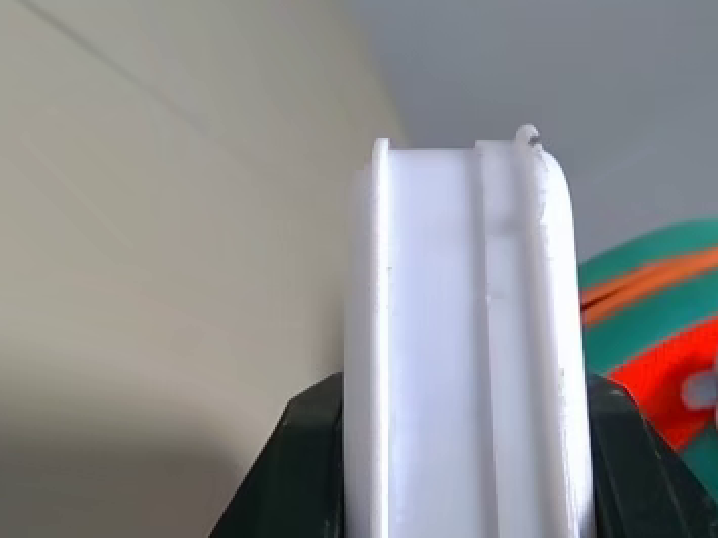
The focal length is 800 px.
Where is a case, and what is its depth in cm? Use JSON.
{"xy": [468, 445], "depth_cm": 9.1}
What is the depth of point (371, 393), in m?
0.092
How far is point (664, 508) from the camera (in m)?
0.087
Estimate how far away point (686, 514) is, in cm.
8.6
